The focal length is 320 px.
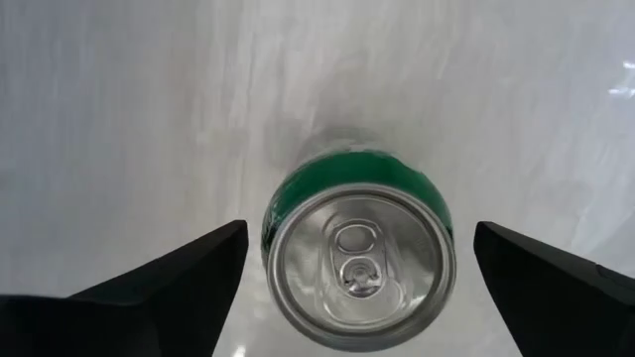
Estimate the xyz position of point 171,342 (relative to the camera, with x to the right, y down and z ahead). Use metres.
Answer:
(-0.031, 0.033, 0.066)

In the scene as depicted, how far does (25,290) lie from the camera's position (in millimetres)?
235

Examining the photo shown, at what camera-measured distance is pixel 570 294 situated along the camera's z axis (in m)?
0.067

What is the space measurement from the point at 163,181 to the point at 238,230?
5.44 inches

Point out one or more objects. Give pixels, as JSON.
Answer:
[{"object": "green Sprite can", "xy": [357, 262]}]

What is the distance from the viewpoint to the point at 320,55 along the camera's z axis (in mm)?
191

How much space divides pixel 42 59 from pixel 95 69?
3.3cm

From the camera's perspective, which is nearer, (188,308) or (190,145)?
(188,308)

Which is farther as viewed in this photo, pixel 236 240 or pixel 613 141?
pixel 613 141

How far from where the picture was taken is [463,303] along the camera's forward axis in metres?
0.230

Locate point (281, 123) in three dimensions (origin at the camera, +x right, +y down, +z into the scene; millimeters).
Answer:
(-24, -37, 201)

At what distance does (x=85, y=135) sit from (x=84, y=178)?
30 mm

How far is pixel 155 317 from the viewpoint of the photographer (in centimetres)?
6.0

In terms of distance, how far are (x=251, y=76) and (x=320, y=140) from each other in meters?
0.057

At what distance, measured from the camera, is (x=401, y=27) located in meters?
0.186

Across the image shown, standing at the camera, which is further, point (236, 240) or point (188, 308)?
point (236, 240)

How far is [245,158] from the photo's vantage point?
207 mm

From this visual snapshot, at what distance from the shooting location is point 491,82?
7.59 inches
